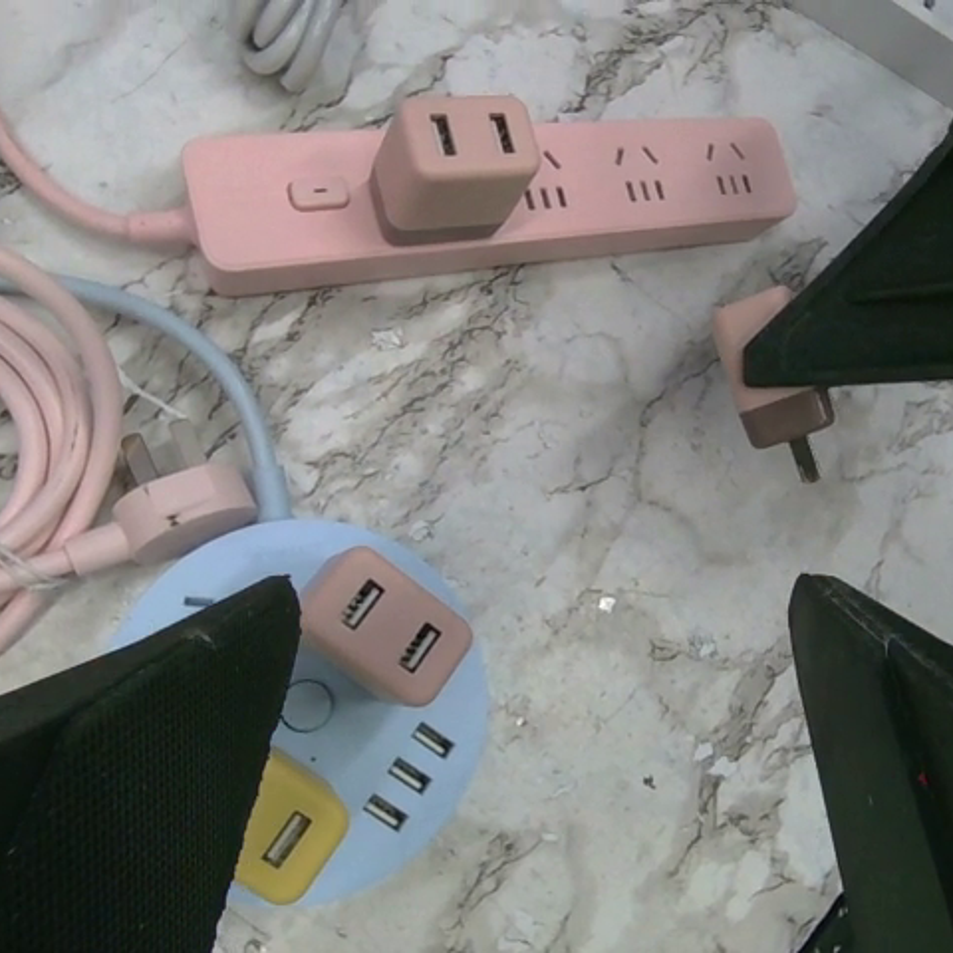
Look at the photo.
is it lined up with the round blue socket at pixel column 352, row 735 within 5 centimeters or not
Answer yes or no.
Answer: no
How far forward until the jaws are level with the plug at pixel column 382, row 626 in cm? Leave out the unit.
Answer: 2.8
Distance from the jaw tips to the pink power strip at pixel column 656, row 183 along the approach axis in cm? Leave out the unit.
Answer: 21.5
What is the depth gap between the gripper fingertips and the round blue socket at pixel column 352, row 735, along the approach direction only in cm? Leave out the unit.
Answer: 2.2
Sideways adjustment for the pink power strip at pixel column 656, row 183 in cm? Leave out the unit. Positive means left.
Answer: -3.6
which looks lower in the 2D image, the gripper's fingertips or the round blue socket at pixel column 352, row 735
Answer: the round blue socket at pixel column 352, row 735
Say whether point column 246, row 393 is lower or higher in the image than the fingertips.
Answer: higher
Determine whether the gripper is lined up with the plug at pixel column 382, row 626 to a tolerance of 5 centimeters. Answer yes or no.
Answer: no
